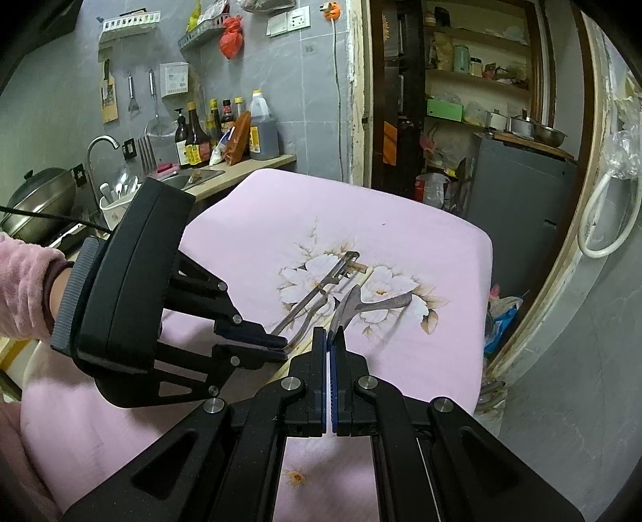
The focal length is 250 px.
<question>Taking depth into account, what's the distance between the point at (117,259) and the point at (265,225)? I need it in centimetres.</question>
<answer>32.9</answer>
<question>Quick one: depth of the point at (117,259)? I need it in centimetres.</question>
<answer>6.6</answer>
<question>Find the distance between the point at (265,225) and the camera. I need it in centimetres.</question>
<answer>38.8</answer>
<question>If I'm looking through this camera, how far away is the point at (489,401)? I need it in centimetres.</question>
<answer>71.1</answer>
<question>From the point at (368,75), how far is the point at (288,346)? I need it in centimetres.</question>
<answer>72.3</answer>
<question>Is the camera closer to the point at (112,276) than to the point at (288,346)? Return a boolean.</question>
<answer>true</answer>
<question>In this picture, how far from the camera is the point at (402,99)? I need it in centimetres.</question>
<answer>111.9</answer>
